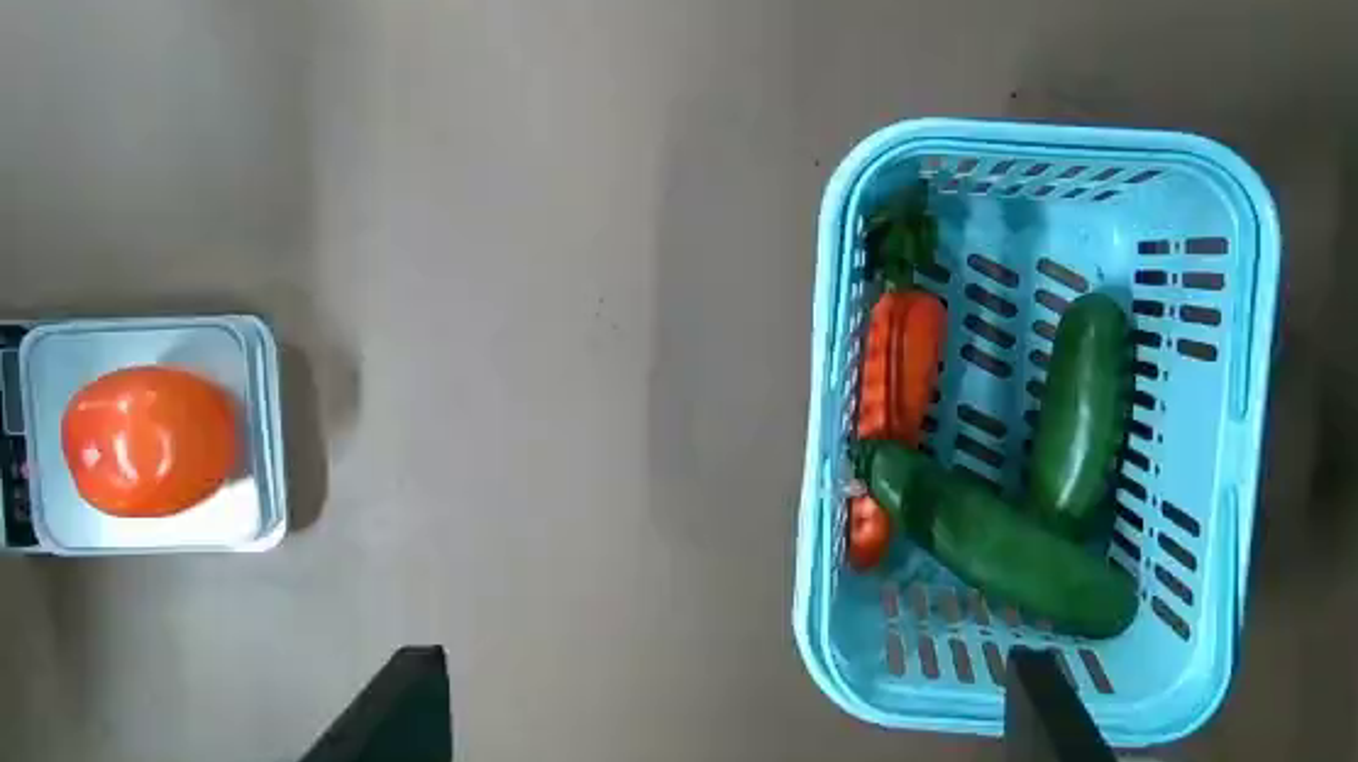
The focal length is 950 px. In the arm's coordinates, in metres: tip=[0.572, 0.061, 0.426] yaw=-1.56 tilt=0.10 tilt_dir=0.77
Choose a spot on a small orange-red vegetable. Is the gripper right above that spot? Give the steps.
Small orange-red vegetable: pixel (900, 370)
Spot straight below the gripper: (808, 420)
Error right in the image ~ 0.046 m
Error up in the image ~ 0.012 m
Image right, in the arm's axes = (cos(yaw), sin(yaw)) = (cos(-1.56), sin(-1.56)) = (0.011, -1.000)
Image up, in the arm's axes = (-sin(yaw), cos(yaw)) = (1.000, 0.011)
Move = error right * image right + error up * image up = 0.046 * (0.011, -1.000) + 0.012 * (1.000, 0.011) = (0.013, -0.046) m
New position = tip + move = (0.572, 0.061) + (0.013, -0.046) = (0.585, 0.015) m
Length of the move = sqrt(0.013**2 + (-0.046)**2) = 0.048 m
Lined up (within 0.02 m)? 0.048 >= 0.02, so no
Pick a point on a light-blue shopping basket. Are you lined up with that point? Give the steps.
Light-blue shopping basket: pixel (1053, 142)
Spot straight below the gripper: (808, 420)
Error right in the image ~ 0.108 m
Error up in the image ~ 0.121 m
Image right, in the arm's axes = (cos(yaw), sin(yaw)) = (cos(-1.56), sin(-1.56)) = (0.011, -1.000)
Image up, in the arm's axes = (-sin(yaw), cos(yaw)) = (1.000, 0.011)
Move = error right * image right + error up * image up = 0.108 * (0.011, -1.000) + 0.121 * (1.000, 0.011) = (0.122, -0.107) m
New position = tip + move = (0.572, 0.061) + (0.122, -0.107) = (0.694, -0.046) m
Length of the move = sqrt(0.122**2 + (-0.107)**2) = 0.162 m
Lined up (within 0.02 m)? 0.162 >= 0.02, so no
